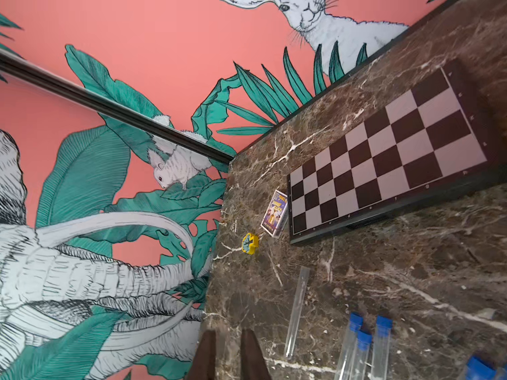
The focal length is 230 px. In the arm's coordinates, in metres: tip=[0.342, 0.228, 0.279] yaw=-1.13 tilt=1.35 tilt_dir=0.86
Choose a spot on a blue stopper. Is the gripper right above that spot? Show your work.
Blue stopper: pixel (481, 373)
Spot straight below the gripper: (496, 364)
Gap right in the picture ≈ -0.010 m
Gap up in the picture ≈ -0.005 m
Picture right, in the arm's axes = (cos(yaw), sin(yaw)) = (cos(-1.13), sin(-1.13)) = (0.427, -0.904)
Picture up, in the arm's axes = (-sin(yaw), cos(yaw)) = (0.904, 0.427)
Move = gap right * picture right + gap up * picture up = -0.010 * (0.427, -0.904) + (-0.005) * (0.904, 0.427) = (-0.009, 0.007) m
New position = tip + move = (0.342, 0.228) + (-0.009, 0.007) = (0.333, 0.235) m
Distance to move = sqrt((-0.009)^2 + 0.007^2) = 0.011 m
Lined up (within 0.02 m)? 0.011 < 0.02, so yes
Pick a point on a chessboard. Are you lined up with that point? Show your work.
Chessboard: pixel (425, 152)
Spot straight below the gripper: (496, 364)
Gap right in the picture ≈ 0.049 m (as if seen from straight overhead; perspective puts the point's pixel left of the landing spot)
Gap up in the picture ≈ 0.187 m
Picture right, in the arm's axes = (cos(yaw), sin(yaw)) = (cos(-1.13), sin(-1.13)) = (0.427, -0.904)
Picture up, in the arm's axes = (-sin(yaw), cos(yaw)) = (0.904, 0.427)
Move = gap right * picture right + gap up * picture up = 0.049 * (0.427, -0.904) + 0.187 * (0.904, 0.427) = (0.190, 0.036) m
New position = tip + move = (0.342, 0.228) + (0.190, 0.036) = (0.532, 0.264) m
Distance to move = sqrt(0.190^2 + 0.036^2) = 0.193 m
Lined up (within 0.02 m)? 0.193 >= 0.02, so no
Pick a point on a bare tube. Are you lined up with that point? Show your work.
Bare tube: pixel (298, 302)
Spot straight below the gripper: (496, 364)
Gap right in the picture ≈ -0.210 m
Gap up in the picture ≈ 0.096 m
Picture right, in the arm's axes = (cos(yaw), sin(yaw)) = (cos(-1.13), sin(-1.13)) = (0.427, -0.904)
Picture up, in the arm's axes = (-sin(yaw), cos(yaw)) = (0.904, 0.427)
Move = gap right * picture right + gap up * picture up = -0.210 * (0.427, -0.904) + 0.096 * (0.904, 0.427) = (-0.003, 0.231) m
New position = tip + move = (0.342, 0.228) + (-0.003, 0.231) = (0.339, 0.459) m
Distance to move = sqrt((-0.003)^2 + 0.231^2) = 0.231 m
Lined up (within 0.02 m)? 0.231 >= 0.02, so no
